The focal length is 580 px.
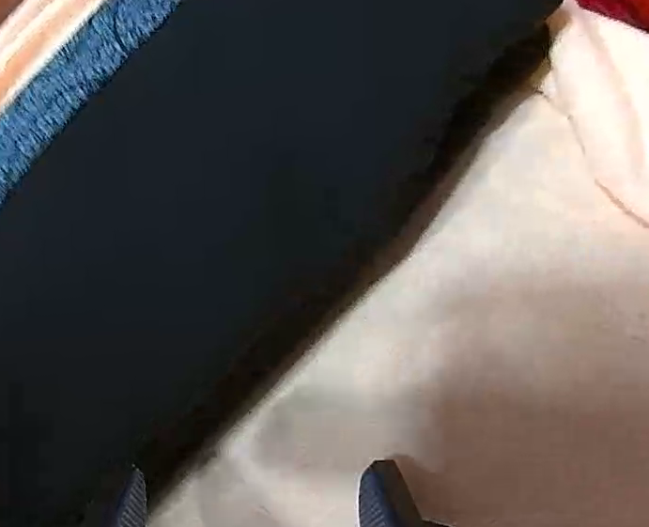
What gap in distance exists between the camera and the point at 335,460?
0.458 feet

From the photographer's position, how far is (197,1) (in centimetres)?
17.4

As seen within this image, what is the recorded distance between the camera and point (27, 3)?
23.5cm

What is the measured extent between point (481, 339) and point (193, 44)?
12.4 cm

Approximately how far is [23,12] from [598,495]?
11.63 inches

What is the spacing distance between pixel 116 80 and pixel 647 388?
0.589 ft

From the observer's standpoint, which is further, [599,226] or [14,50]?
[14,50]

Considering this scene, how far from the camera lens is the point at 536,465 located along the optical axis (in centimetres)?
11.3

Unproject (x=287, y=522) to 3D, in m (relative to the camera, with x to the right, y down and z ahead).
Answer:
(-0.008, 0.068, 0.140)

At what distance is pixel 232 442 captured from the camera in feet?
0.50

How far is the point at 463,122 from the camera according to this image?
0.14 m

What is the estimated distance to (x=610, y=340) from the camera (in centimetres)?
11.3

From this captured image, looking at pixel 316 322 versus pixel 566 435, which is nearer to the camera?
pixel 566 435

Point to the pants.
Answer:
(218,160)

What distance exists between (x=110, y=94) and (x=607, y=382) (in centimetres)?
17.1

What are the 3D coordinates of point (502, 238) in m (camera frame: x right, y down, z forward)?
(0.043, -0.007, 0.135)

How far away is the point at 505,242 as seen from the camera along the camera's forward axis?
5.29 inches
